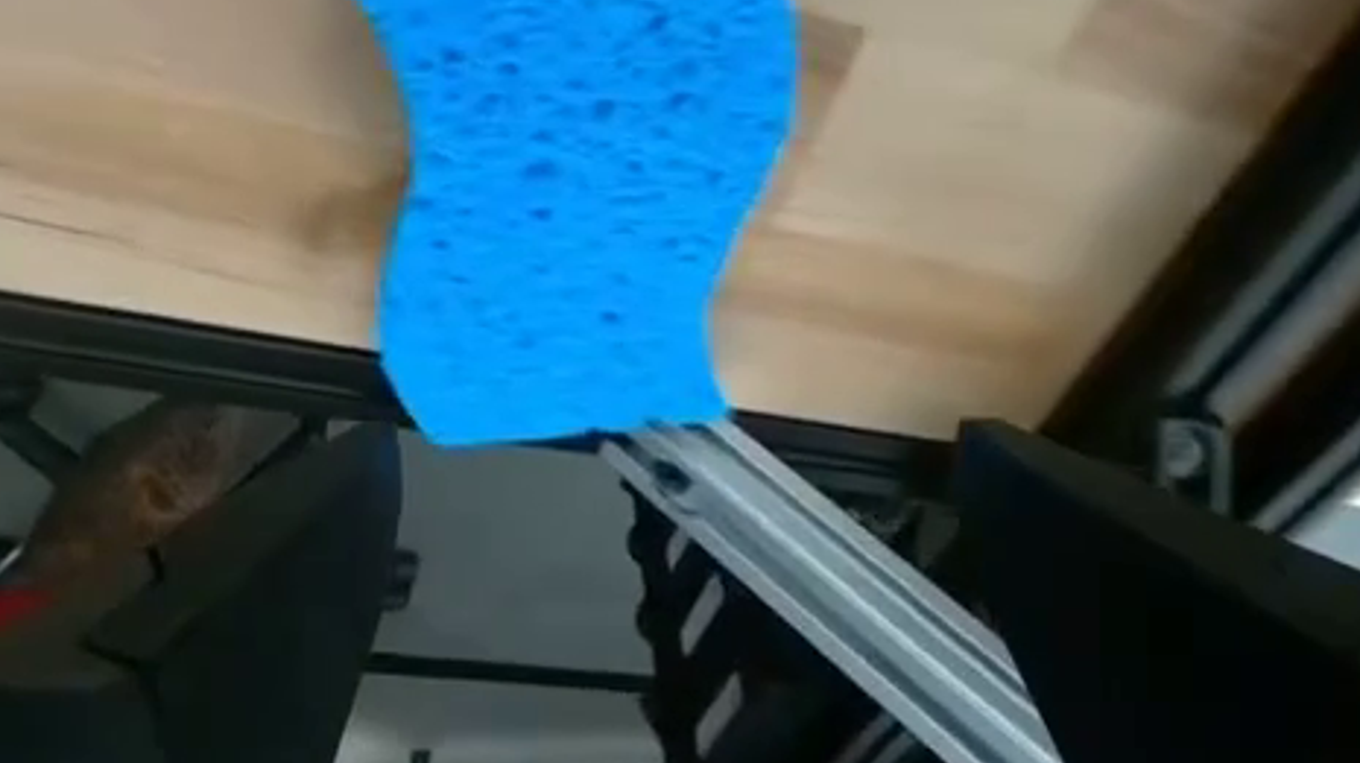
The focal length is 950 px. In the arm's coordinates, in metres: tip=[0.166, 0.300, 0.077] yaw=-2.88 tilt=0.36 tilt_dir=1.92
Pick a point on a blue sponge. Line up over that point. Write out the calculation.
Blue sponge: at (563, 162)
Where the gripper would land: (652, 127)
Error right in the picture: about -0.016 m
Error up in the picture: about -0.006 m
Picture right, in the arm's axes = (cos(yaw), sin(yaw)) = (cos(-2.88), sin(-2.88)) = (-0.966, -0.259)
Picture up, in the arm's axes = (-sin(yaw), cos(yaw)) = (0.259, -0.966)
Move = error right * picture right + error up * picture up = -0.016 * (-0.966, -0.259) + (-0.006) * (0.259, -0.966) = (0.014, 0.010) m
Target = tip + move = (0.166, 0.300) + (0.014, 0.010) = (0.180, 0.310) m
Length of the move = sqrt(0.014^2 + 0.010^2) = 0.017 m
Already lined up (within 0.02 m)? 0.017 < 0.02, so yes
